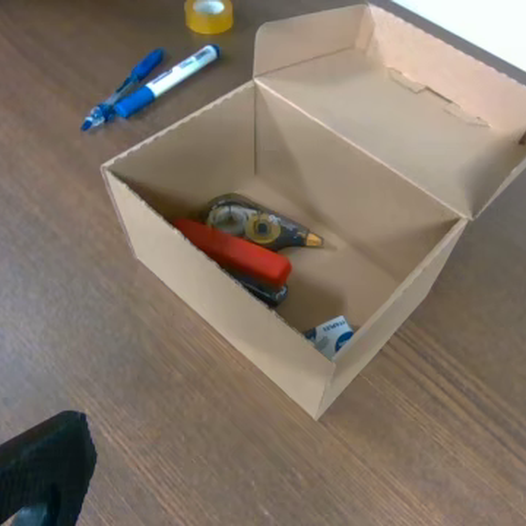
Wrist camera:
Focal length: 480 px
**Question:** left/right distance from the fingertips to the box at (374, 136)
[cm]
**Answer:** That's 3.7 cm right.

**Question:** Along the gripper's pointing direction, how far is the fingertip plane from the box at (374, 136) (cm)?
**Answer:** Estimated 27.5 cm.

